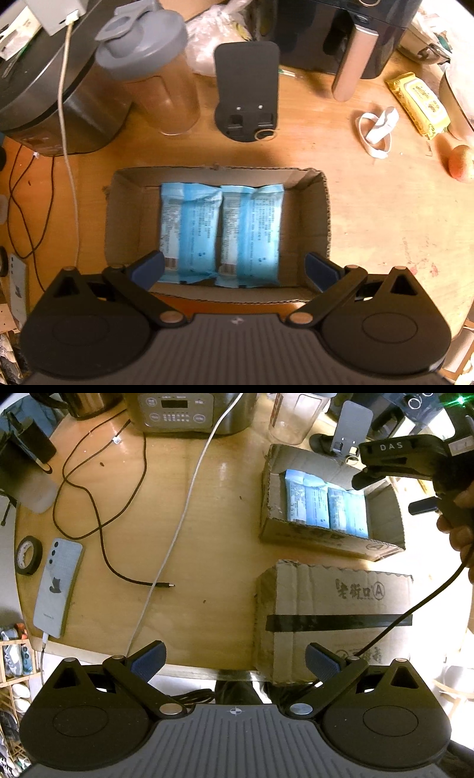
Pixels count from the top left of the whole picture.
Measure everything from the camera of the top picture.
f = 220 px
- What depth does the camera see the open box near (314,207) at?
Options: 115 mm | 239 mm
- 239 mm
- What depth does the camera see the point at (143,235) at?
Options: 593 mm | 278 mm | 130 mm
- 278 mm
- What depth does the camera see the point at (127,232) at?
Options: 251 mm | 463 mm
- 251 mm
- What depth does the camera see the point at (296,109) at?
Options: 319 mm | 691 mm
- 319 mm
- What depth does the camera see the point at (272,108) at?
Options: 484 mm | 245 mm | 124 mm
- 245 mm
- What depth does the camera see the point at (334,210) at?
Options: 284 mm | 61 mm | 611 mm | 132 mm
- 284 mm
